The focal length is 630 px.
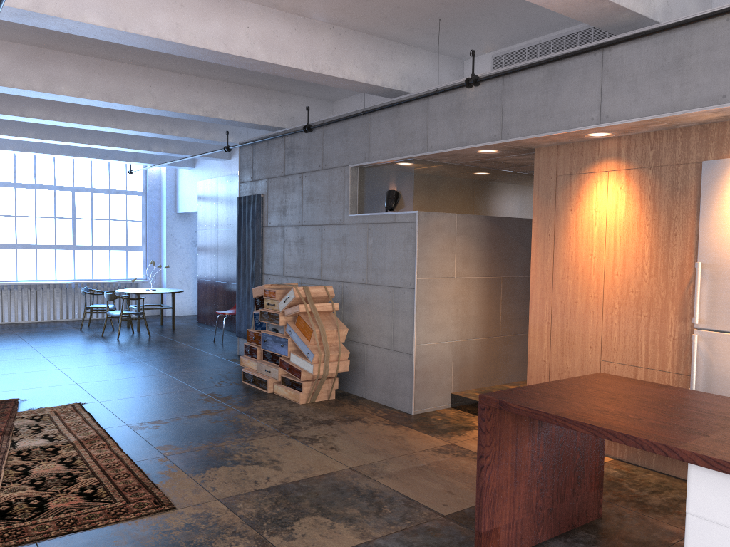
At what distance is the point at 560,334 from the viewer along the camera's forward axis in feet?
18.8

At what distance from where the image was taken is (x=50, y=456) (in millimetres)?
5117

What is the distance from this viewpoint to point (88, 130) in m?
11.1

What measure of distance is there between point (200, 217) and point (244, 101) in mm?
5694

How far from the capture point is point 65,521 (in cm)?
394

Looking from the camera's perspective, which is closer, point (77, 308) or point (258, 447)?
point (258, 447)

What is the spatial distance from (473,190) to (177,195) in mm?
10029

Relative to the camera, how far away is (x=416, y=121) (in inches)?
256

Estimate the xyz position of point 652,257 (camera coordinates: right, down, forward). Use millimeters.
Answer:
(2072, -237, 5018)

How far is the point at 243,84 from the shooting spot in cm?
870

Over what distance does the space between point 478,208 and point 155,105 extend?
14.2 ft

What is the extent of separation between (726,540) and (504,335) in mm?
4938

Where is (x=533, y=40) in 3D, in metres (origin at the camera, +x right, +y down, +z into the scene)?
(1.48, -2.59, 6.60)

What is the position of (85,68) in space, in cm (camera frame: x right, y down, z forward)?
(-365, -261, 752)

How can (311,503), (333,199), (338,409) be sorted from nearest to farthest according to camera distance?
(311,503)
(338,409)
(333,199)

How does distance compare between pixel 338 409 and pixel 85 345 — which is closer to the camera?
pixel 338 409

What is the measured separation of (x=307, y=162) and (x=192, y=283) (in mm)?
8423

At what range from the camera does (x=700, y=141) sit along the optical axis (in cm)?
470

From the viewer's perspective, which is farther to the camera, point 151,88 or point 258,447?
point 151,88

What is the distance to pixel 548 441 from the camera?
3785 millimetres

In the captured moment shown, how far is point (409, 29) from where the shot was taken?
21.0 ft

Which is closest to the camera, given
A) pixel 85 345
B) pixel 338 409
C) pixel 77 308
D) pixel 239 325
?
pixel 338 409

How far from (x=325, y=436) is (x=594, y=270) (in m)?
2.84
